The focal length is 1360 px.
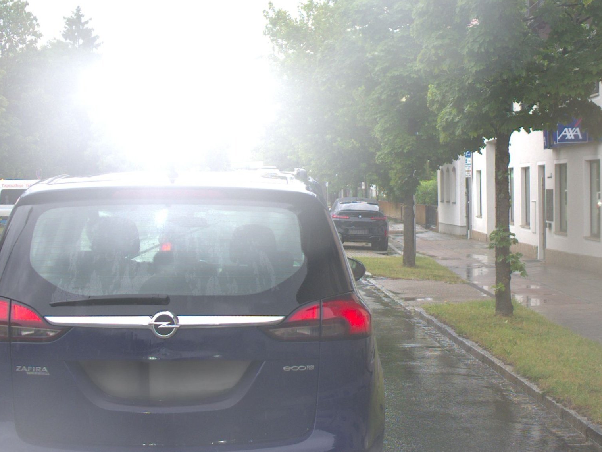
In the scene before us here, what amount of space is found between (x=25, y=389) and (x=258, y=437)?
91cm

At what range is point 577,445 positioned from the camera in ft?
28.4

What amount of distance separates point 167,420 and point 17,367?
61cm

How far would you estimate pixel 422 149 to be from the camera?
2779 centimetres

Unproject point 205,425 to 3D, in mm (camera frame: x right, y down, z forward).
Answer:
(-362, 755, 5174)

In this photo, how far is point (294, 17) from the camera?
192 ft

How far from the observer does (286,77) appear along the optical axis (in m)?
54.0

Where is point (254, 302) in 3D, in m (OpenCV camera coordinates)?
(-0.18, 0.29, 5.19)

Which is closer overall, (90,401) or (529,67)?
(90,401)

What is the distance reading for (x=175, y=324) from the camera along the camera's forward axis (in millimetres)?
5148

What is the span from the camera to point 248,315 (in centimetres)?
516

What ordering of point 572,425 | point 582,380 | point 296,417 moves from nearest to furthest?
point 296,417, point 572,425, point 582,380

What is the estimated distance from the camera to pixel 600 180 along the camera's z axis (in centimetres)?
2839

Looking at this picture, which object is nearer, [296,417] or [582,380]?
[296,417]

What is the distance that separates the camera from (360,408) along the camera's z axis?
5.24 metres

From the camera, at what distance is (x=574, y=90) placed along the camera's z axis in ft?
50.4

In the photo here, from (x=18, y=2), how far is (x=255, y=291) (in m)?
55.1

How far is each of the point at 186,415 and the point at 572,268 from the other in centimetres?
2517

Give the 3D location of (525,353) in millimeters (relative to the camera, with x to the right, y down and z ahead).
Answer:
(2086, 1178, 12663)

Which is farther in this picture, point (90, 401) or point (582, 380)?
point (582, 380)

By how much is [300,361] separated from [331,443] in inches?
13.7

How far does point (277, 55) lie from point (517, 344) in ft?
153

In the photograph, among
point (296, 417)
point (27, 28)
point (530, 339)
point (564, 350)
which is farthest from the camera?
point (27, 28)
